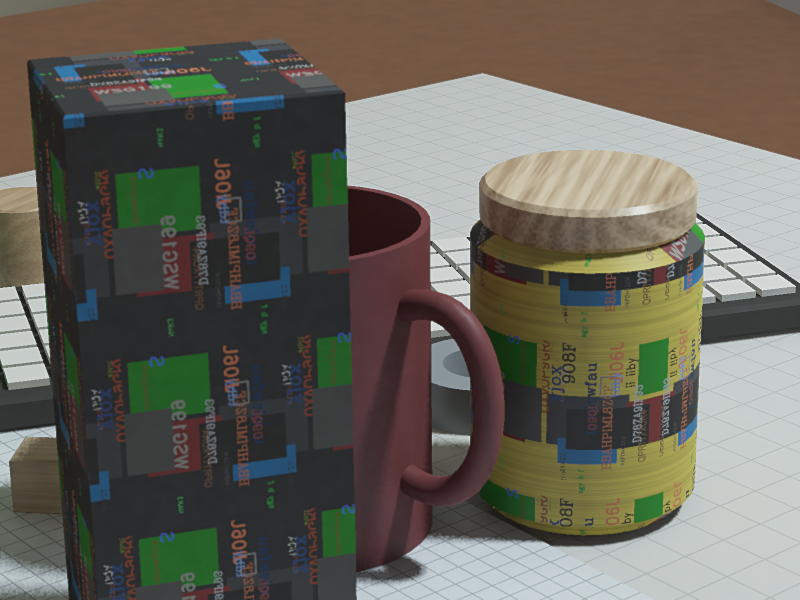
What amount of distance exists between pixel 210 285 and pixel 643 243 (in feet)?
0.571

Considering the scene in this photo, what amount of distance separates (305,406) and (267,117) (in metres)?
0.085

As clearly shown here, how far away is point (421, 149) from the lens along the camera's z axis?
1.155 m

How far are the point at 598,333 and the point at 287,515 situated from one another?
0.140 meters

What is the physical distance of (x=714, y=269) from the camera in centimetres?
90.2

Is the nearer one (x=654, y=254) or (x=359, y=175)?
(x=654, y=254)

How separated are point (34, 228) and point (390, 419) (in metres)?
0.310

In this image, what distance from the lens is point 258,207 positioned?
545 mm

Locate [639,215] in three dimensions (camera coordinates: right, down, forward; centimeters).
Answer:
(7.8, -2.7, 65.8)

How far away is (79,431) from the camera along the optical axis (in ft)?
1.852

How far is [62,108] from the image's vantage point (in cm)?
52.7

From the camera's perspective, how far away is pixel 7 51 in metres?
5.375

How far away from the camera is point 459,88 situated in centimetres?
128.4

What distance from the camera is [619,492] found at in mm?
687

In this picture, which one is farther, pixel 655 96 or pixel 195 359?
pixel 655 96

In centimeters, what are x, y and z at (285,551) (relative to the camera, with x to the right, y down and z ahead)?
(-3.3, 7.2, 58.2)

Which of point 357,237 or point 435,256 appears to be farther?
point 435,256

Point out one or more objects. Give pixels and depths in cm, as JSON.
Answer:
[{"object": "jar", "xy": [591, 336], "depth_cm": 66.7}]
